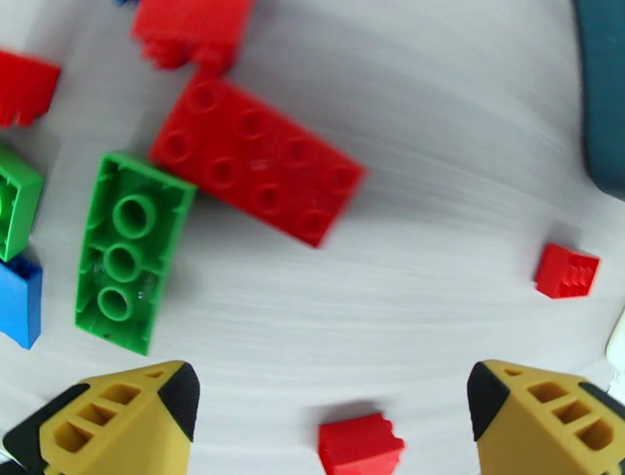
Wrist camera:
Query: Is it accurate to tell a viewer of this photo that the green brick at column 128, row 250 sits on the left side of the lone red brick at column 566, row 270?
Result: Yes
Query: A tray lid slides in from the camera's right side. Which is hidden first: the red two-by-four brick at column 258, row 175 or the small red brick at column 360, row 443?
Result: The small red brick
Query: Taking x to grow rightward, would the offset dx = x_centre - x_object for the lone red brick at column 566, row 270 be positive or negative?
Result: Negative
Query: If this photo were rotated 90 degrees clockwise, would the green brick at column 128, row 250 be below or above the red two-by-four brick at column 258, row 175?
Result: Above
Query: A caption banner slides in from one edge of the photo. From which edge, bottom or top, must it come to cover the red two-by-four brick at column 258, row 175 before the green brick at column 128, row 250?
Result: Top
